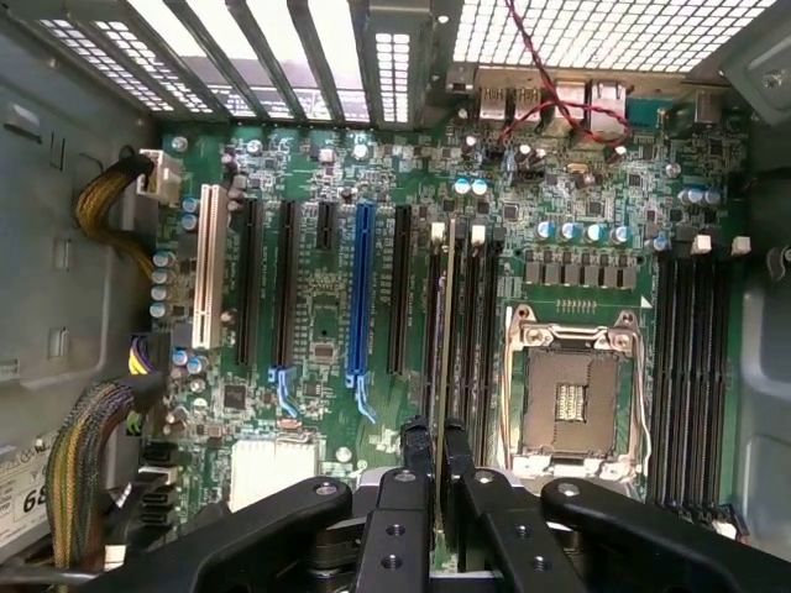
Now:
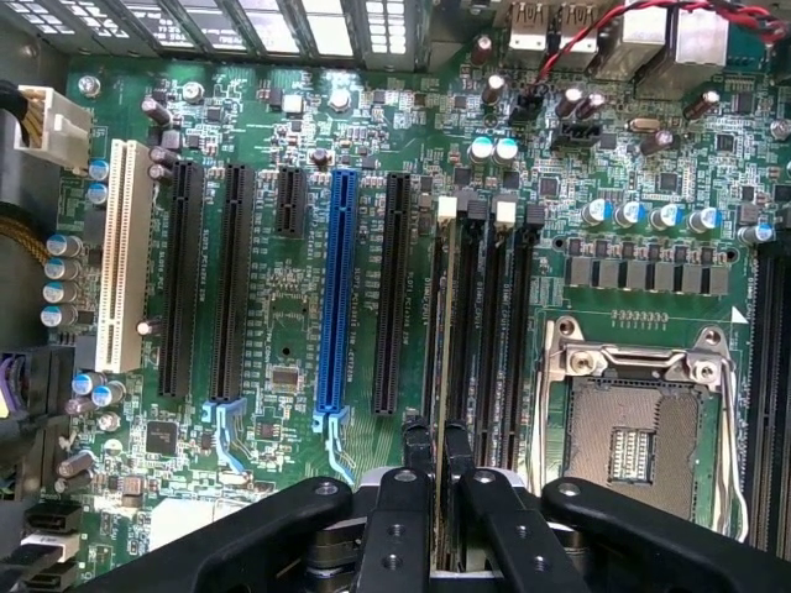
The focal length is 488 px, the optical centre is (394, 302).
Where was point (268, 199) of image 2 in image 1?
[310, 224]
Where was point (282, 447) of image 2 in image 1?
[322, 402]
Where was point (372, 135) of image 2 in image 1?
[384, 177]
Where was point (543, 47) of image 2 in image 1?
[503, 117]
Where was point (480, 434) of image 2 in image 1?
[463, 388]
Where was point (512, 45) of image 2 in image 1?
[481, 115]
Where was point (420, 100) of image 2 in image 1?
[418, 152]
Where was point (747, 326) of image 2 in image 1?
[652, 310]
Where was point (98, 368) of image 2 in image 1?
[194, 345]
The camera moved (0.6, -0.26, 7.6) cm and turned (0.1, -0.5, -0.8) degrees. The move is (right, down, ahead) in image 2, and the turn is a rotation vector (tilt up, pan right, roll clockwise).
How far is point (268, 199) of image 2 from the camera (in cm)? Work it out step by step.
In image 1: (310, 224)
Lens distortion: small
With the camera's turn undone = (310, 224) rotated by (-0.1, 0.5, 0.8) degrees = (315, 224)
Disparity in x = 315 - 268 = 47 px
Pixels from centre = 315 - 394 = -79 px
Depth = (focal length * move right - pixels from centre * move ahead) / disparity = (488 * 0.6 - (-79) * 7.6) / 47 = (292.8 - (-600.4)) / 47 = 893.2 / 47 = 19.0 cm
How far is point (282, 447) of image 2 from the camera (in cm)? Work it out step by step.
In image 1: (322, 402)
Lens distortion: small
With the camera's turn undone = (322, 402) rotated by (-0.1, 0.5, 0.8) degrees = (325, 402)
Disparity in y = 402 - 447 = -45 px
Pixels from centre = 402 - 302 = 100 px
Depth = (focal length * move down - pixels from centre * move ahead) / disparity = (488 * (-0.26) - 100 * 7.6) / (-45) = (-126.88 - 760) / (-45) = -886.88 / (-45) = 19.7 cm
